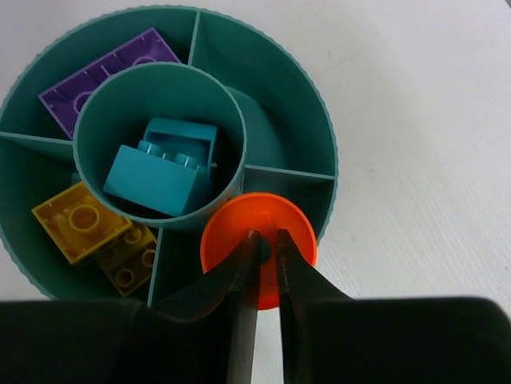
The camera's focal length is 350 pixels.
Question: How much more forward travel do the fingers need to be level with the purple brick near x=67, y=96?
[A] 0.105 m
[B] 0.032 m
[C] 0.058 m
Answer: C

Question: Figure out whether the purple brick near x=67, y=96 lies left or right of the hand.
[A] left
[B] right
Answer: A

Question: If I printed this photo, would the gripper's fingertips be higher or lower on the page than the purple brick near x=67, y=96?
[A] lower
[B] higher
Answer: A

